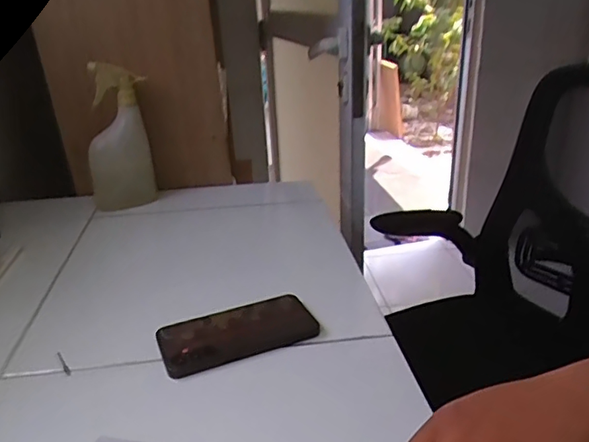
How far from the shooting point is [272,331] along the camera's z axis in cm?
53.4

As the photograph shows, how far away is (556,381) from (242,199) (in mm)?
657

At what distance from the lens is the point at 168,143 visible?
3.066 feet

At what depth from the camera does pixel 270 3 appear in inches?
63.90

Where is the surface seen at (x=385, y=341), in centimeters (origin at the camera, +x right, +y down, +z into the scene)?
(9.5, 12.5, 53.1)

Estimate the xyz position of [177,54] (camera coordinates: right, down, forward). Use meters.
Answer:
(-0.201, -0.285, 0.871)

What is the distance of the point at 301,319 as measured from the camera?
0.55 m

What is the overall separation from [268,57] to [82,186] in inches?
36.97

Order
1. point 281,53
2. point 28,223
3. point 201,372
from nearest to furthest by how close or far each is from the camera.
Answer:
point 201,372 → point 28,223 → point 281,53

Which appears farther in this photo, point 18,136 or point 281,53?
point 281,53

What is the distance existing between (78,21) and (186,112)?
221 mm

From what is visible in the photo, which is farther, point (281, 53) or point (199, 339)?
point (281, 53)

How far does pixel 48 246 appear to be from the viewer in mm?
748

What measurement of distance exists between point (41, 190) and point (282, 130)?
0.96 metres

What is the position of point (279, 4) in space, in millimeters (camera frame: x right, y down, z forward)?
(-44, -656, 1545)

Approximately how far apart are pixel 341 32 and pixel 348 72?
77 mm

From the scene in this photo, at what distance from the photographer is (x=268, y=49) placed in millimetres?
1693

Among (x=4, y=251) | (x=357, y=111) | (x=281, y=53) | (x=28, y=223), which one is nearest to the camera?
(x=4, y=251)

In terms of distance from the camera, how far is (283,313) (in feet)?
1.84

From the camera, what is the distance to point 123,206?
89.0 cm

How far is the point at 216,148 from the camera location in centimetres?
94.8

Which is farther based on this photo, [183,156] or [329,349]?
[183,156]

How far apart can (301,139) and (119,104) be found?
901 mm
